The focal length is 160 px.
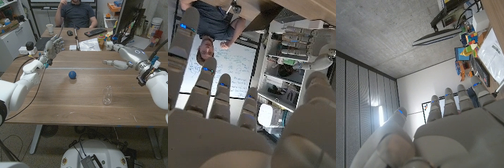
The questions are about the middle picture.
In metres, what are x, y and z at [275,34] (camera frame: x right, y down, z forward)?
(0.378, -0.750, 2.581)

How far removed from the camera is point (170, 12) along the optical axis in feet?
6.74

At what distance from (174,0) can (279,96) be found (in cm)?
196.2

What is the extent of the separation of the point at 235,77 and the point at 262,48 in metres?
0.69

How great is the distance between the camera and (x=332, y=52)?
0.48m

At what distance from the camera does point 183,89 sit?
2.03m

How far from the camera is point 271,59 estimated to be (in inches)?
103.67

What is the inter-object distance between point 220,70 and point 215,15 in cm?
84.5

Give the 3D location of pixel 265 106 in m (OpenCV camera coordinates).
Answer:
(0.191, 0.302, 2.301)

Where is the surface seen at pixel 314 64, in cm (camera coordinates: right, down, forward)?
(20.0, -5.8, 50.7)

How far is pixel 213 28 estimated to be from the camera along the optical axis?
1573 millimetres

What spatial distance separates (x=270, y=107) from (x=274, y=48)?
0.94m

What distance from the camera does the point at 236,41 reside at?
226.8 centimetres

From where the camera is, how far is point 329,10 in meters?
0.71

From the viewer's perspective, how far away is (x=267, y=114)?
7.396ft

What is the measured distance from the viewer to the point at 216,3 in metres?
1.24

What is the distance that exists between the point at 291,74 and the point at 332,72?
1.939 ft
